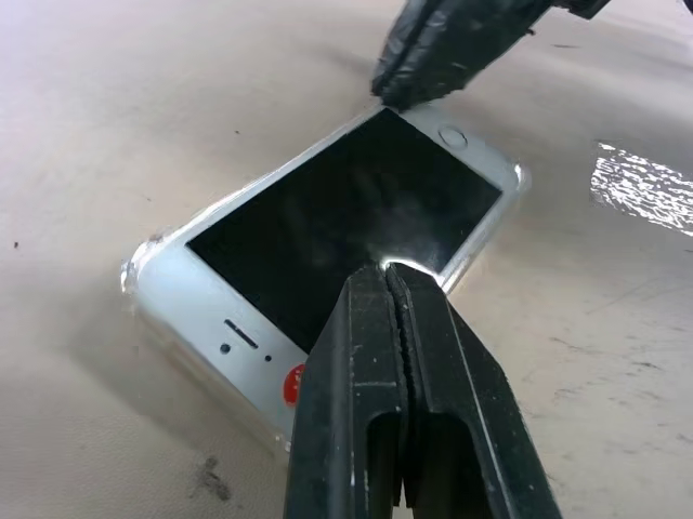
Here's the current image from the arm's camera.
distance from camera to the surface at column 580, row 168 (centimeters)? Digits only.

16.6

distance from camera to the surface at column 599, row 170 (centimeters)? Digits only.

16.7

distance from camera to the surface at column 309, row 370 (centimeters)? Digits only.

6.5

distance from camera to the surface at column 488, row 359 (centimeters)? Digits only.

6.4

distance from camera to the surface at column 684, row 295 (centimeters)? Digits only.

13.4

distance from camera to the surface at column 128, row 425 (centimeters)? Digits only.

9.0

